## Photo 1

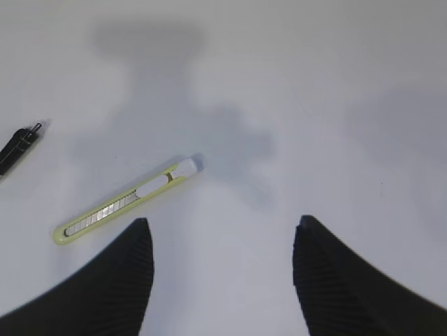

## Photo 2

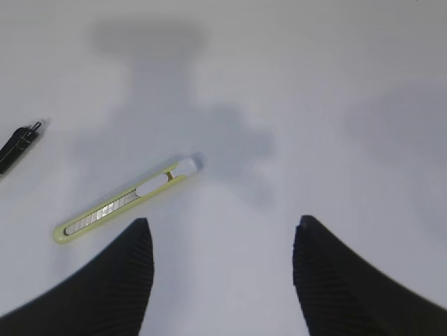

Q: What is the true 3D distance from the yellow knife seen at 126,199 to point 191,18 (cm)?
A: 16.6 cm
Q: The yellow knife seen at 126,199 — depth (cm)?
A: 27.7 cm
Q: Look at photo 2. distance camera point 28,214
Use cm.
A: 28.4 cm
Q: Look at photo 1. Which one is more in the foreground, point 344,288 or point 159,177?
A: Point 344,288
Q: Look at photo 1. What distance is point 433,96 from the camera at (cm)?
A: 29.7 cm
